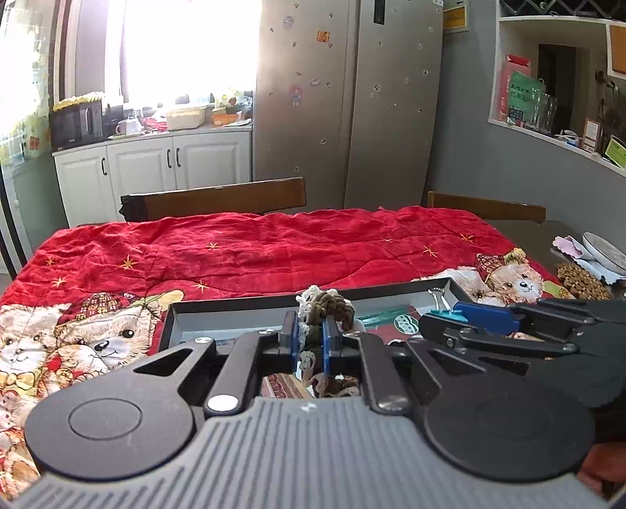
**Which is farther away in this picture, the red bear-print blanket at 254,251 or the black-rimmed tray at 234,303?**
red bear-print blanket

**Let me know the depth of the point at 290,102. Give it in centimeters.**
117.1

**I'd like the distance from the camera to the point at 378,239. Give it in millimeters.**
485

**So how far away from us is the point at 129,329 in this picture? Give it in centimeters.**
27.0

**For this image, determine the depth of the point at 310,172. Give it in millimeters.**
1348

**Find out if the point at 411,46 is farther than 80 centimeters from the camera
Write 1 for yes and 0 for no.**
1

